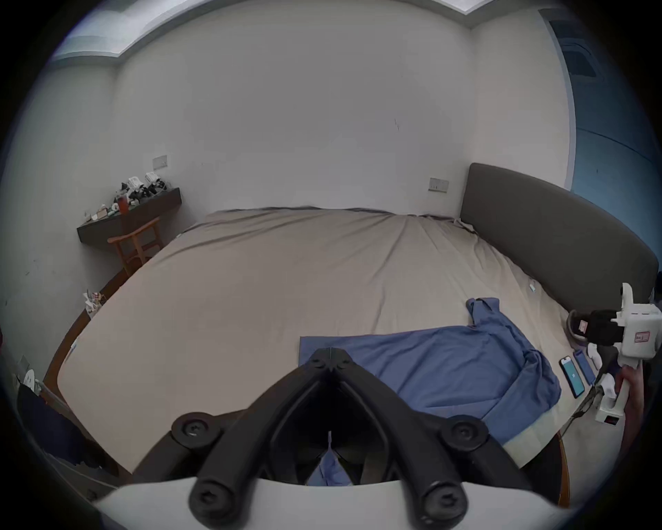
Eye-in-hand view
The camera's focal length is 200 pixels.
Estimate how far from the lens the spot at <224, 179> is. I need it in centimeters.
118.9
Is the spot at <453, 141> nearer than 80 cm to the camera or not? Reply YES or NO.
NO
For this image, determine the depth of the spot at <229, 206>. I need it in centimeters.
130.0
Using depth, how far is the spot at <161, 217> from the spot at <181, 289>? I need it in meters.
1.068
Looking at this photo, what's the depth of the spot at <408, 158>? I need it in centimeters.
116.9
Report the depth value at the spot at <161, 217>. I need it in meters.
1.107
